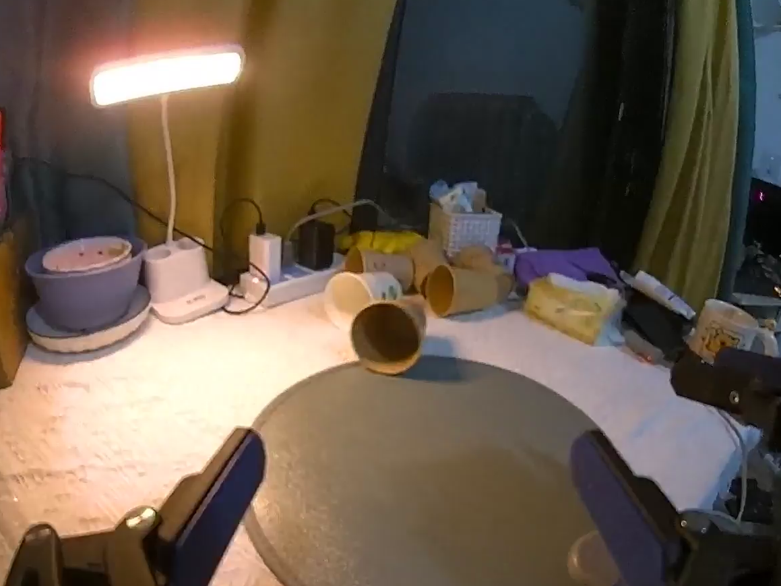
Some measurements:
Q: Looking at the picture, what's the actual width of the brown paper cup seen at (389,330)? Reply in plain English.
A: Edge to edge, the brown paper cup seen at (389,330) spans 7cm.
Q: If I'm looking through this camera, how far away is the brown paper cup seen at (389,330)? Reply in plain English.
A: The camera's distance to the brown paper cup seen at (389,330) comes out to 43cm.
